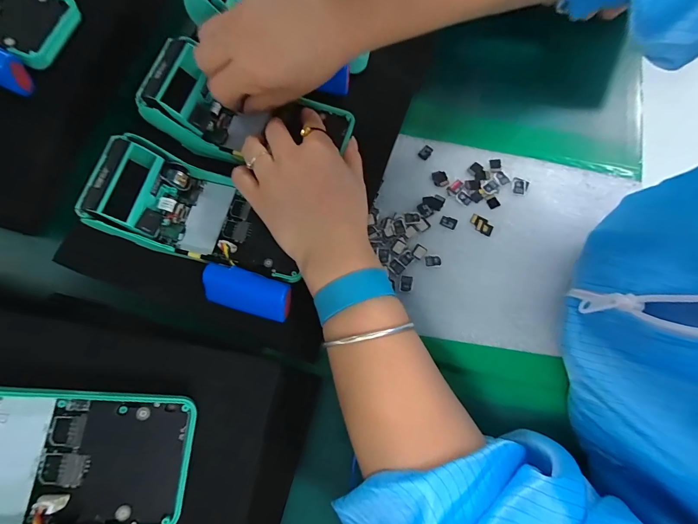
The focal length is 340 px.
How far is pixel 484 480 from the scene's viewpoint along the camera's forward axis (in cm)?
16.7

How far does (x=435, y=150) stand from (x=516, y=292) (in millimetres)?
157

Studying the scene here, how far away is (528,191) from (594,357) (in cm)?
17.8

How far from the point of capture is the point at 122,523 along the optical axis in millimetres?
195

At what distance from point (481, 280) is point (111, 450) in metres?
0.30

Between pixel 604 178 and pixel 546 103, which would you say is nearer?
pixel 604 178

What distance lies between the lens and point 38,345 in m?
0.22

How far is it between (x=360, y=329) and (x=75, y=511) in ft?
0.63

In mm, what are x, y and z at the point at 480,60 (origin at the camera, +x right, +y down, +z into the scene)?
(141, -216, 367)

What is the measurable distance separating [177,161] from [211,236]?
2.63 inches

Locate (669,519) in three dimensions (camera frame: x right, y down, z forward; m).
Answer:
(0.157, 0.126, 0.167)

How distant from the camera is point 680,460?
15.4cm

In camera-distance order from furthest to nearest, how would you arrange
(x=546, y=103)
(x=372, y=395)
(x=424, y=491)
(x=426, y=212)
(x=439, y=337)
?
(x=546, y=103)
(x=426, y=212)
(x=439, y=337)
(x=372, y=395)
(x=424, y=491)

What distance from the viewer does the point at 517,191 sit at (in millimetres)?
330

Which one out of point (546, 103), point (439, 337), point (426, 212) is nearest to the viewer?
point (439, 337)

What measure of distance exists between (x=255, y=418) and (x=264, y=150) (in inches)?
8.06

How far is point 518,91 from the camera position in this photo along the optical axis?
37.6cm

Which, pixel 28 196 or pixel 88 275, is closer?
pixel 88 275

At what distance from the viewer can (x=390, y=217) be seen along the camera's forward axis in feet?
1.07

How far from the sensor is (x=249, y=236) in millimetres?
291

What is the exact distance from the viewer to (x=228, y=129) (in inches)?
12.70

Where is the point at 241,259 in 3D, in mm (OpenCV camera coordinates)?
(-89, -2, 286)
